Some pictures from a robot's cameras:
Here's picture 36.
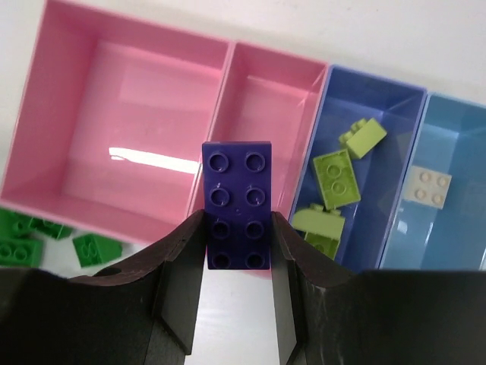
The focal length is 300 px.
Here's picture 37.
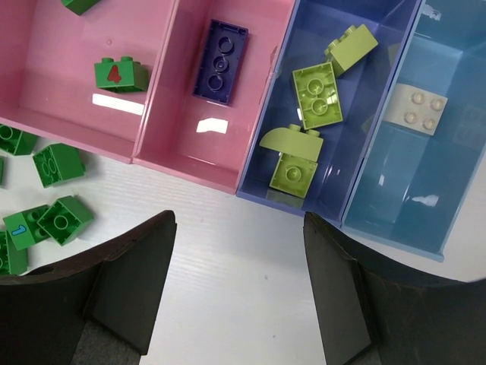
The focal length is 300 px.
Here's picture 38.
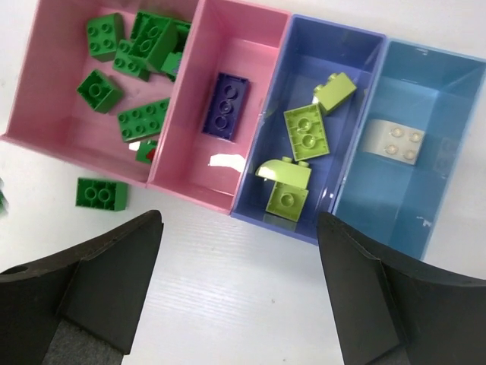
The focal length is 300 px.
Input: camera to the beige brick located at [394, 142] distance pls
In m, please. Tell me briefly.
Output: Approximately 0.265 meters.
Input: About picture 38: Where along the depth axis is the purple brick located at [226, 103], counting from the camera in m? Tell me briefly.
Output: It's about 0.298 meters away.
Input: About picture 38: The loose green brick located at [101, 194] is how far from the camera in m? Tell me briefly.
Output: 0.312 meters, roughly.
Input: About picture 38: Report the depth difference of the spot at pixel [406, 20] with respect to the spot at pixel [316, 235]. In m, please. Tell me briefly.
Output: The spot at pixel [406, 20] is 0.039 meters farther back.
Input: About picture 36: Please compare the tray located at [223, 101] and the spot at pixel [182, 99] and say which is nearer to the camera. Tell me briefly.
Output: The tray located at [223, 101], I think.
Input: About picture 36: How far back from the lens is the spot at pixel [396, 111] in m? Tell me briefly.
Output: Depth: 0.256 meters.
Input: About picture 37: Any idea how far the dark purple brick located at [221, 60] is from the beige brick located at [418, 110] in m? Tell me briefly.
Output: Best guess: 0.165 meters.
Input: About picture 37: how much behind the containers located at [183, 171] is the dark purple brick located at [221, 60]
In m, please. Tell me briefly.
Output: 0.043 meters behind.
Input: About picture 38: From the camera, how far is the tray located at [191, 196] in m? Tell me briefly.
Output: About 0.247 meters.
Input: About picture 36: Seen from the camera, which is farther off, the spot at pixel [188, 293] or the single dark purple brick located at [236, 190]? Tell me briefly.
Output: The single dark purple brick located at [236, 190] is the farther one.
